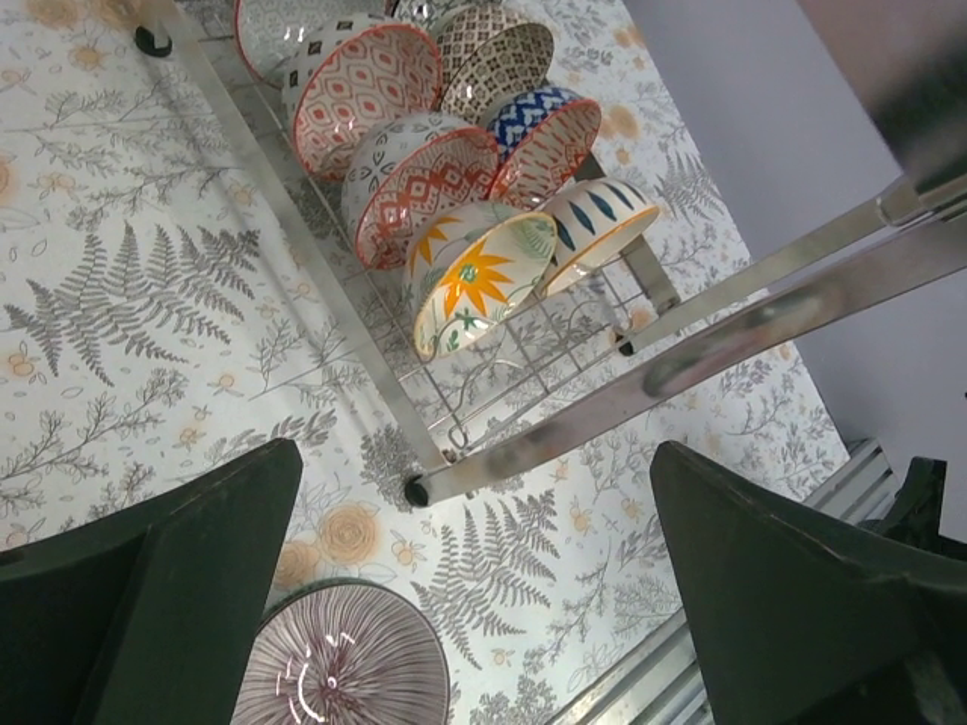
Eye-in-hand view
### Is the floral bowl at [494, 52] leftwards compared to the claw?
No

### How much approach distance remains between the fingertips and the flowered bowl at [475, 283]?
Measured along the approach axis, the fingertips are short of the flowered bowl at [475, 283] by 25.1 centimetres.

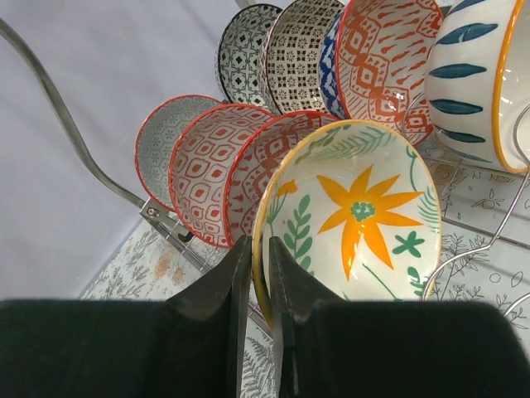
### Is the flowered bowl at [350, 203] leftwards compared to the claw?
No

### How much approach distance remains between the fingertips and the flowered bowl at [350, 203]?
Measured along the approach axis, the fingertips are short of the flowered bowl at [350, 203] by 4.2 centimetres.

